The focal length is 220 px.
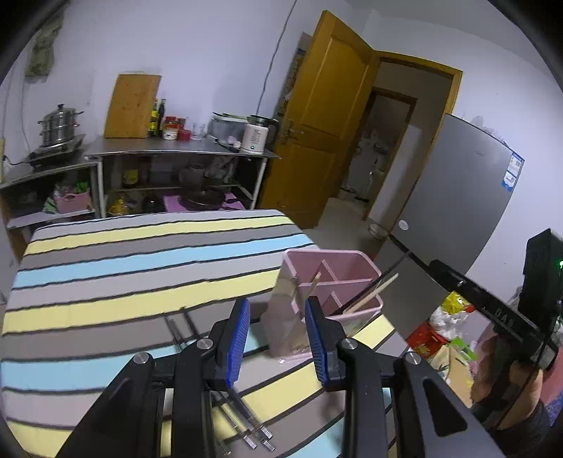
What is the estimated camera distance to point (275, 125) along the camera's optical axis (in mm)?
1215

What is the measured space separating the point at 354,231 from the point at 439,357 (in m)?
1.92

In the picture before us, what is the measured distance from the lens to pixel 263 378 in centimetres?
26.3

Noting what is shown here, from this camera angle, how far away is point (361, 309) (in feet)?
1.02

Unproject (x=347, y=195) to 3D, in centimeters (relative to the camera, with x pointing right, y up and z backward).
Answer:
(119.0, 87.7, -355.5)

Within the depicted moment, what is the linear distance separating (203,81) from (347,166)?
271.4cm

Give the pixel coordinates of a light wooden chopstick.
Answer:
(371, 294)

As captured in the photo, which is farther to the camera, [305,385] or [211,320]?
[211,320]

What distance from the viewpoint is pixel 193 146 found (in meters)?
1.09

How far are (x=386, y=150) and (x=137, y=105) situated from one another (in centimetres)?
382.6

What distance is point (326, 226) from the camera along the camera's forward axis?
2439 mm

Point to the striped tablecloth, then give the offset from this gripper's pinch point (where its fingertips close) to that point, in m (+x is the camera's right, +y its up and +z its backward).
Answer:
(141,268), offset (-0.259, -0.007, -0.217)

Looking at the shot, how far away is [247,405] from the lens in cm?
22.3

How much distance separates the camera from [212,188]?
1.41 meters

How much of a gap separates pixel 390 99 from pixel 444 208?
8.952 ft

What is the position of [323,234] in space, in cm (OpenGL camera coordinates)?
(47.1, 12.0, -226.6)

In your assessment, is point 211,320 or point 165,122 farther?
point 165,122

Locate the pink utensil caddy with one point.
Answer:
(337, 278)

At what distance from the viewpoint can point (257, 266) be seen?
1.499 feet

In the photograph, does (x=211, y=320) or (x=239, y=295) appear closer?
(x=211, y=320)
